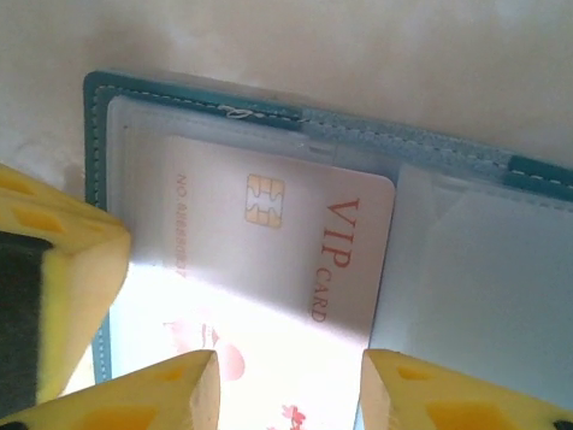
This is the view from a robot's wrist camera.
**I'd like the distance from the camera to the card @ 300,248.**
10.8 centimetres

**Could you tell me how far apart pixel 444,100 and pixel 325,299 really are?**
5.0 centimetres

**Would you say pixel 112,384 lies more than 20 centimetres from where the camera is?**
no

**Depth of pixel 325,299 from the viewer?**
11.0 centimetres

**Which of pixel 80,412 and pixel 263,21 is the camera farther from?**
pixel 263,21

**Identify whichever of pixel 443,154 and pixel 234,277 lies farther from the camera.**
pixel 234,277

**What's the depth to pixel 444,100?**
9.2 centimetres

